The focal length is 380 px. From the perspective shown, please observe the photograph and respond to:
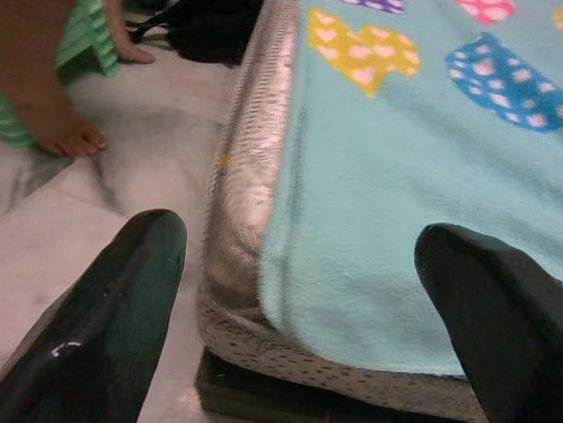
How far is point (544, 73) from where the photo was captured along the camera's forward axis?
0.39m

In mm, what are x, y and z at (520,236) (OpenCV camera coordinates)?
(158, 17, 248)

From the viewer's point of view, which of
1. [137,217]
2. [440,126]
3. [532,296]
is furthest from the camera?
[440,126]

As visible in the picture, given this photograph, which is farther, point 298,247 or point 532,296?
point 298,247

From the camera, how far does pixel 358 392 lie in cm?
34.5

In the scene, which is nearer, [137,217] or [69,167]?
[137,217]

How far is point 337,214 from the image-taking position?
242 mm

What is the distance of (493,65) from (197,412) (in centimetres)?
57.9

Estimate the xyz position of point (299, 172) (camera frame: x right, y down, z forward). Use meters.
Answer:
(0.013, -0.027, 0.259)

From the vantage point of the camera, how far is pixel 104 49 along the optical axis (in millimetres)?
858

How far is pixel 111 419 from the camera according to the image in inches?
2.53

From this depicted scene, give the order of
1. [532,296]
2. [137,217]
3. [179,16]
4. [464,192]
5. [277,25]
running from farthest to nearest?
[179,16] > [277,25] > [464,192] > [137,217] > [532,296]

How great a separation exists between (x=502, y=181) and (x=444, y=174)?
0.04 m

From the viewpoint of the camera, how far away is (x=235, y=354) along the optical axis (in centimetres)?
33.4

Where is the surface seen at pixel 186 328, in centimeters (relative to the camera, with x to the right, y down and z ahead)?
(-15.7, 19.2, 61.6)

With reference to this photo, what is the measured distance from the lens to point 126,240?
0.08 m

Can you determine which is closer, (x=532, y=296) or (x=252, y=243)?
(x=532, y=296)

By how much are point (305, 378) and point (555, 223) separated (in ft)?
0.77

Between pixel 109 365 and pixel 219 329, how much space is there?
0.24m

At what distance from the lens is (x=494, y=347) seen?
0.231 ft

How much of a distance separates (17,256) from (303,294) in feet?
2.11

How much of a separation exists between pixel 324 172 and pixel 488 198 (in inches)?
4.66

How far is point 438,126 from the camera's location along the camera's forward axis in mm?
307
